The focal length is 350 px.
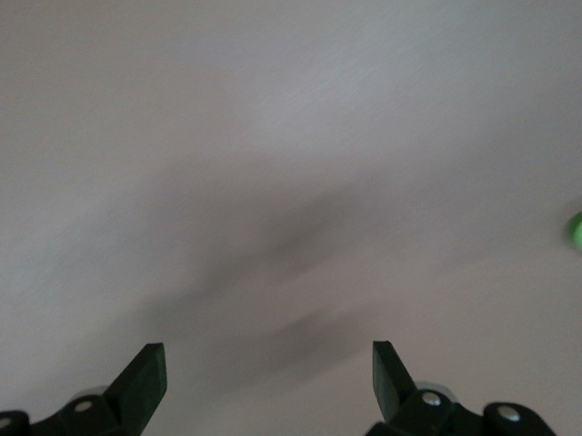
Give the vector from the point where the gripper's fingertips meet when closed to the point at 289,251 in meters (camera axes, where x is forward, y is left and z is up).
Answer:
(0.051, -0.009, 0.040)

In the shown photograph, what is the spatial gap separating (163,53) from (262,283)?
0.144 meters

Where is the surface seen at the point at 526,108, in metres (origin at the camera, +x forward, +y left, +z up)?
(0.199, -0.133, 0.063)

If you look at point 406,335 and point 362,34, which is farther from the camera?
point 406,335

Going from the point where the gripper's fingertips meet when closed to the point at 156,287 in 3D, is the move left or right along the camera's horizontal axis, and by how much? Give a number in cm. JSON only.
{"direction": "left", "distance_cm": 7.4}

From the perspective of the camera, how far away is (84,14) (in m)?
0.186

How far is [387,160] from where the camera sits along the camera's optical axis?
204 mm

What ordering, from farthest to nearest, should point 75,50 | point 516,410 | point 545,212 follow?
point 545,212 > point 75,50 > point 516,410

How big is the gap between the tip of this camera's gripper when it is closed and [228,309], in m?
0.066

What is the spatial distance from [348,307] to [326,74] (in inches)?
5.51

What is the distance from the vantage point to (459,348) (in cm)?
23.0

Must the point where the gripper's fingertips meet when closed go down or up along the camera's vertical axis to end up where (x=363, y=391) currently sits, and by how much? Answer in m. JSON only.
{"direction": "down", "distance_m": 0.057}

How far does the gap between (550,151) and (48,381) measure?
34.7 cm

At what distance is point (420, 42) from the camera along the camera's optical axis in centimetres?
19.1

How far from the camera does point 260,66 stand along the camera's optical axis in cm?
19.3

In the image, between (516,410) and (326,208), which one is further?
(326,208)

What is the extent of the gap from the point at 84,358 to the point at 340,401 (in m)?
0.172

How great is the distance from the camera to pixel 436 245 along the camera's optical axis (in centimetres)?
21.5

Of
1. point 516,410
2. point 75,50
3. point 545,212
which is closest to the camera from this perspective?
point 516,410

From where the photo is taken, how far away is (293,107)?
197mm

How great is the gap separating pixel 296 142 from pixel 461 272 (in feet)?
0.428

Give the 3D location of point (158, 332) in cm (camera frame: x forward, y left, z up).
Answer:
(22.5, 8.6, -7.3)

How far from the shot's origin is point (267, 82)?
194 mm

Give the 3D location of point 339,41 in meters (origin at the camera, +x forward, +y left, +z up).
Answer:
(0.191, -0.026, 0.097)

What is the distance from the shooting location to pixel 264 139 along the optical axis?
0.201m
